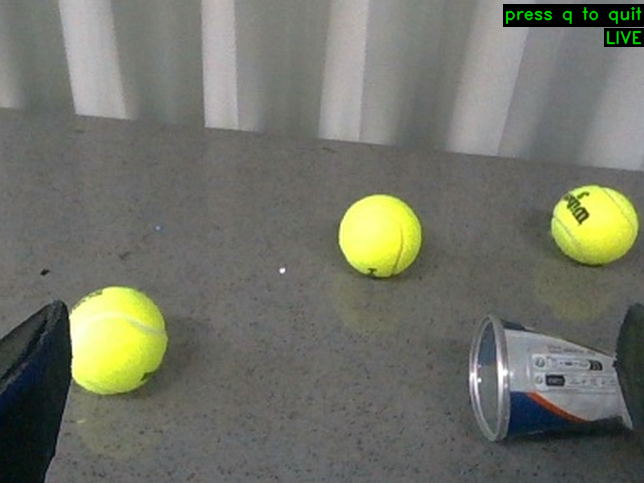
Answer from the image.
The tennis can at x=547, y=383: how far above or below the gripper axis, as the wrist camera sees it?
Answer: 21.1 cm down
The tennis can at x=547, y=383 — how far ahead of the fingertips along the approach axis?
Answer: ~19.3 cm
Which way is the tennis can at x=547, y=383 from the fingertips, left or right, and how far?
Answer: 14.3 cm right
